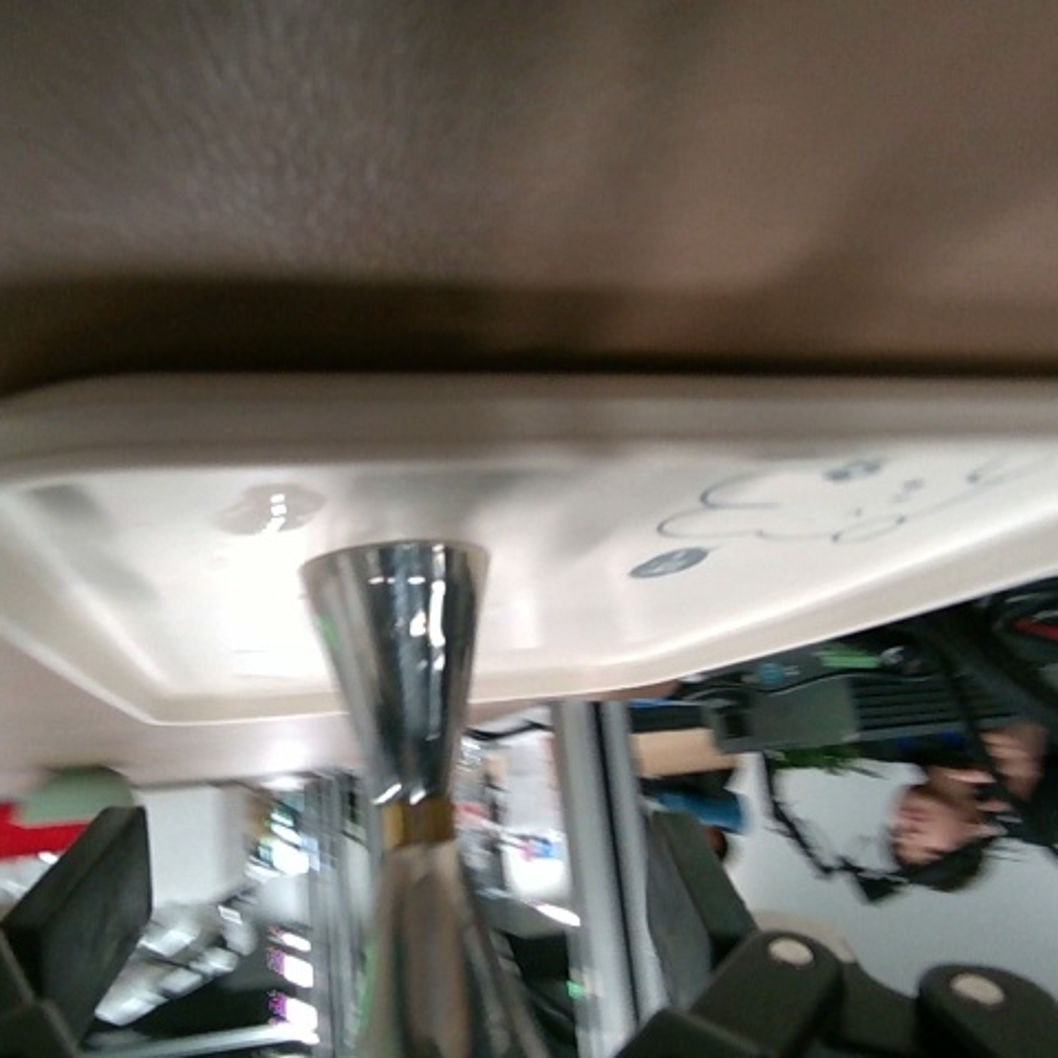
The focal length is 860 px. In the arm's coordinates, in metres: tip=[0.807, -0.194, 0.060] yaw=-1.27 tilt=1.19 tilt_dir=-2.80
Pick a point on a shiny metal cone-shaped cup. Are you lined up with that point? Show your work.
Shiny metal cone-shaped cup: pixel (393, 605)
Where the gripper would land if it went straight down: (398, 861)
Offset right in the image ~ 0.005 m
Offset up in the image ~ 0.018 m
Image right, in the arm's axes = (cos(yaw), sin(yaw)) = (cos(-1.27), sin(-1.27)) = (0.296, -0.955)
Image up, in the arm's axes = (-sin(yaw), cos(yaw)) = (0.955, 0.296)
Move = offset right * image right + offset up * image up = 0.005 * (0.296, -0.955) + 0.018 * (0.955, 0.296) = (0.019, 0.001) m
New position = tip + move = (0.807, -0.194) + (0.019, 0.001) = (0.826, -0.193) m
Distance to move = sqrt(0.019**2 + 0.001**2) = 0.019 m
Lined up (within 0.02 m)? 0.019 < 0.02, so yes
